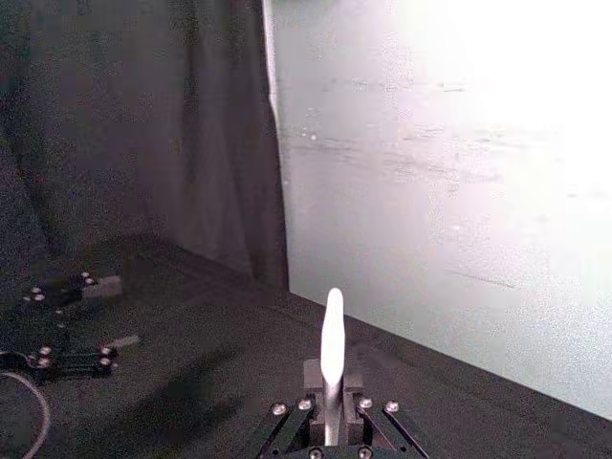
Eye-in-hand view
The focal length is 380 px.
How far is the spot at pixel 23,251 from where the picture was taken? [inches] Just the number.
27
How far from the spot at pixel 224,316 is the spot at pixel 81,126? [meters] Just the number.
0.46
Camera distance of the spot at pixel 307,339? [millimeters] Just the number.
465
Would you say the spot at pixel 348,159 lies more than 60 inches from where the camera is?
No.
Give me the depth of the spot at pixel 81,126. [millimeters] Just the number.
688
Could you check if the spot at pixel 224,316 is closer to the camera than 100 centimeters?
Yes.
